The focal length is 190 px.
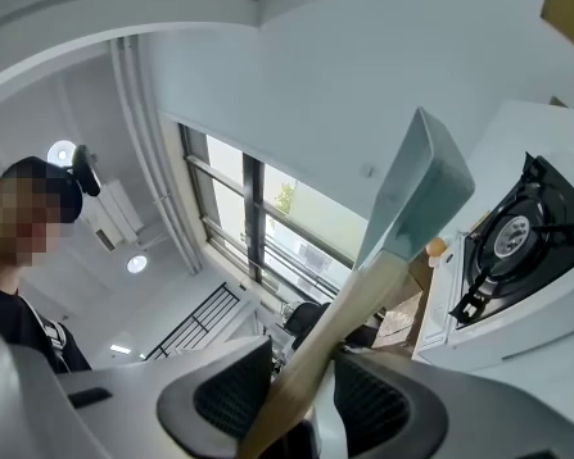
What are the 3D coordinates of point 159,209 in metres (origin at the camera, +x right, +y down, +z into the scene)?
(-2.970, -0.495, 4.146)

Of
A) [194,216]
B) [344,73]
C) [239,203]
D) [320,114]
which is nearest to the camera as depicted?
[344,73]

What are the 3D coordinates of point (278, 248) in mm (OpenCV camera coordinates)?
(-162, 329, 3425)

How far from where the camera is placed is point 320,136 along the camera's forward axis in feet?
4.589

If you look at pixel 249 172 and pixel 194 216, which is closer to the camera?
pixel 249 172

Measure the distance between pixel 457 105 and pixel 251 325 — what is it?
769.6cm

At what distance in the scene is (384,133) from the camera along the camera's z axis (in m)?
1.097

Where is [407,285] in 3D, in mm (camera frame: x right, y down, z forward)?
(828, 378, 1155)

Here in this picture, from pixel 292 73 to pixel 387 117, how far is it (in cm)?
75.8

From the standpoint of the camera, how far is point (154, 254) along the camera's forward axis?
5.391 m

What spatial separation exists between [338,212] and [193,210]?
156.92 inches

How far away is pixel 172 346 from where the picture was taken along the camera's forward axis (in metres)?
4.676

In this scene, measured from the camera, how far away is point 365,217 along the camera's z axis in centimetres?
153.6

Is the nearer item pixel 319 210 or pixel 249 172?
pixel 319 210

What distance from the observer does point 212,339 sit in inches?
194.69

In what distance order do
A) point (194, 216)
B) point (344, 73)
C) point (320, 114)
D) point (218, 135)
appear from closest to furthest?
point (344, 73)
point (320, 114)
point (218, 135)
point (194, 216)

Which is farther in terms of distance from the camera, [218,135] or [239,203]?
[239,203]

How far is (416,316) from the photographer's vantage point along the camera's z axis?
956 millimetres

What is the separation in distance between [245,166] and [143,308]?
5.870 metres

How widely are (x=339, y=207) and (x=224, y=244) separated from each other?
4206 mm

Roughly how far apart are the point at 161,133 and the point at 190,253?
12.060ft

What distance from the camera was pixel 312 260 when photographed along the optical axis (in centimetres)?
295.6

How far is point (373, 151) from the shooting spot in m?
1.213
